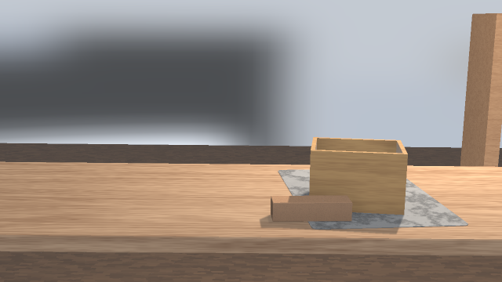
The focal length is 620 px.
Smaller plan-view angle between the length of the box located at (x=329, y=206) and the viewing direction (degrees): 87 deg
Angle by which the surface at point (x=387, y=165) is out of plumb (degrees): 0 deg
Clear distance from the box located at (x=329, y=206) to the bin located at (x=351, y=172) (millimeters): 9 mm
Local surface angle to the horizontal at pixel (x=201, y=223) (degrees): 0 deg
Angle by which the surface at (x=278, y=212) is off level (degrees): 90 deg
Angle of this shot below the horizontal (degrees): 11 deg
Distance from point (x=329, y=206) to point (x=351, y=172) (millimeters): 85 mm
